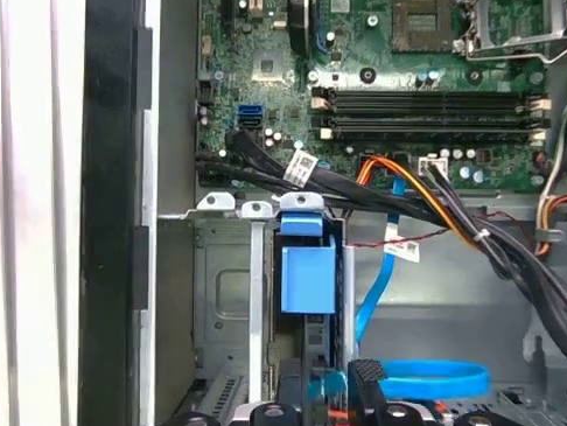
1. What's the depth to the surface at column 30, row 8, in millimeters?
Maybe 354 mm.
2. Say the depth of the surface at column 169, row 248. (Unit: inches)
Approximately 11.0 in.
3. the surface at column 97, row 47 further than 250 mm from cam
No.
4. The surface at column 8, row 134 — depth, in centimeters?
It's about 35.6 cm away.
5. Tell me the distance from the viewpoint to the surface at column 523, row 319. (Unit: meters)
It's roughly 0.330 m from the lens.
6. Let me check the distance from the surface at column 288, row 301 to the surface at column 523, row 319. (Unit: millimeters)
Somewhere around 230 mm.
